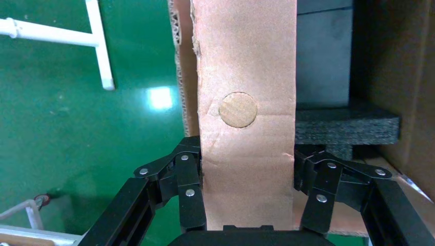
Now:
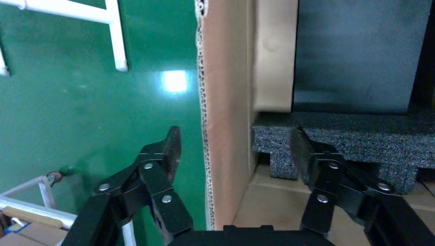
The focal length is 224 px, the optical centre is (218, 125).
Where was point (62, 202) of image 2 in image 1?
[50, 225]
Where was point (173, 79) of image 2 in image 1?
[159, 94]
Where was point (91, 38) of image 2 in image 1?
[77, 60]
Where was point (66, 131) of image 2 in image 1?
[54, 153]
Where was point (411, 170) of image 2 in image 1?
[348, 148]
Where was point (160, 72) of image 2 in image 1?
[145, 88]
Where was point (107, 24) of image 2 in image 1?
[93, 47]
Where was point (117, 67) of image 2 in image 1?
[104, 86]
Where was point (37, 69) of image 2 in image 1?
[22, 93]
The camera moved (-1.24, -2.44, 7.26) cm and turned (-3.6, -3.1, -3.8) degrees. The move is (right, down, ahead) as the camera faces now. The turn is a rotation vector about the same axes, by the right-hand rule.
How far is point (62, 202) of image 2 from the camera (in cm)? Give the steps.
Match in image 1: (50, 225)
Lens distortion: small
With the camera's turn undone = (50, 225) rotated by (3.6, 3.1, 3.8) degrees = (66, 195)
Shift in y = 195 - 202 = -7 px, too small to triangulate
Depth by eye ≈ 189.6 cm
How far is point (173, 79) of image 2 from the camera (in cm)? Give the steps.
Match in image 1: (159, 94)
Lens distortion: small
With the camera's turn undone = (159, 94) rotated by (3.6, 3.1, 3.8) degrees = (174, 77)
Shift in y = 77 - 79 = -2 px, too small to triangulate
Depth by eye ≈ 118.6 cm
